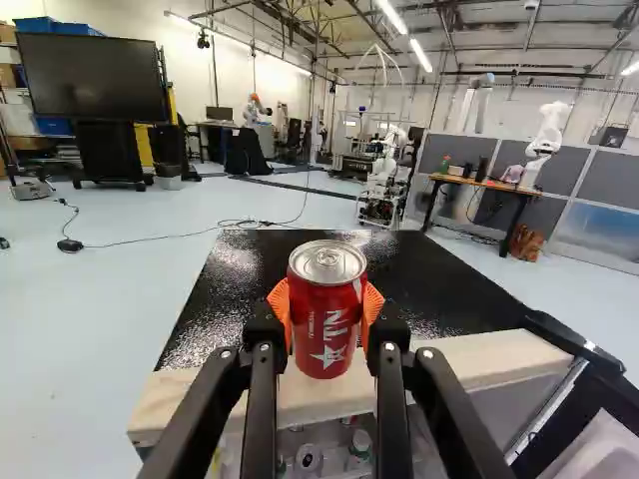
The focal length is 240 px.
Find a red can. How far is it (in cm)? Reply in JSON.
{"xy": [326, 268], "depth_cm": 17.6}
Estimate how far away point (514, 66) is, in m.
5.984
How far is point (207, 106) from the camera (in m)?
6.169
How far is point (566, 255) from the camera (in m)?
2.813
